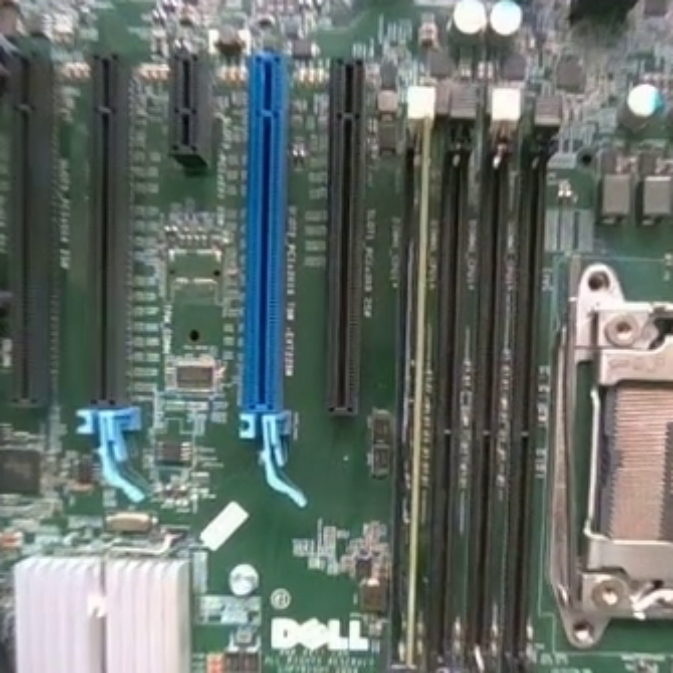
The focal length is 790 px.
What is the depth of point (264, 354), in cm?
20.5
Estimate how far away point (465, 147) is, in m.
0.200
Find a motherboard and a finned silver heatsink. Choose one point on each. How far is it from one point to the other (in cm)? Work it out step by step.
Motherboard: pixel (424, 268), depth ≈ 20.6 cm
Finned silver heatsink: pixel (103, 623), depth ≈ 21.0 cm
Difference in the image plane ≈ 12.7 cm
Depth difference = 21.0 - 20.6 = 0.4 cm
Distance = √(difference in the image plane² + depth difference²) = √(12.7² + 0.4²) = 12.7 cm
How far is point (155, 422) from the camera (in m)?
0.213
